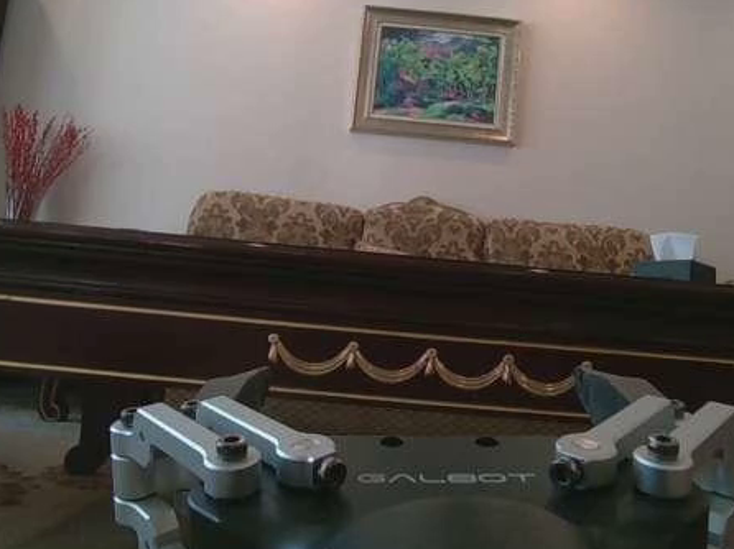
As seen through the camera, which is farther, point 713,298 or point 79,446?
point 79,446

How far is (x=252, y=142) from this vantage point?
3.117m

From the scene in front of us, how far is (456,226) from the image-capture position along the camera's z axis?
9.160 feet

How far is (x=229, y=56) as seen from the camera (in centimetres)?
316.0

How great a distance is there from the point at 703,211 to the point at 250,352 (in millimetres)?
2799

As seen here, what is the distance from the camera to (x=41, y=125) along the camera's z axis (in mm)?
3077

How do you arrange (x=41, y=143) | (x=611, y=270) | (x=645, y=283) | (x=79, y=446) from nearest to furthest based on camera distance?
(x=645, y=283)
(x=79, y=446)
(x=611, y=270)
(x=41, y=143)

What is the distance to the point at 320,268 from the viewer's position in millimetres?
889

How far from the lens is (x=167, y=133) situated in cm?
312.8

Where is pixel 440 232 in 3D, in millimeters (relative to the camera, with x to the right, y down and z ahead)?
(318, -183, 2775)

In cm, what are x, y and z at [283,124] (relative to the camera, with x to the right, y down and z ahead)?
(-40.3, -73.6, 312.2)

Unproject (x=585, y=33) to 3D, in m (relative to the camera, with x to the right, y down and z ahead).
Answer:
(1.100, -1.216, 3.129)

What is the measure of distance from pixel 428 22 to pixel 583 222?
1253mm

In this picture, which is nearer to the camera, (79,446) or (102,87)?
(79,446)

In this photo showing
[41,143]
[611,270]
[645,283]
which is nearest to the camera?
[645,283]

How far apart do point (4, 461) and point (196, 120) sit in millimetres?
1926

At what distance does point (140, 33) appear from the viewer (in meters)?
3.181

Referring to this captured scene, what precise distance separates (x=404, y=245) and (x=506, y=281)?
1.846 meters

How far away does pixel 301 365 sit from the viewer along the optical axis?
0.907m

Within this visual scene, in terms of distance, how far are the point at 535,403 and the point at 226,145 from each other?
2533 millimetres

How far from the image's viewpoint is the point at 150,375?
909mm

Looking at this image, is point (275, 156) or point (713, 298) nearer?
point (713, 298)

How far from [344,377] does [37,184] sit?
2594mm
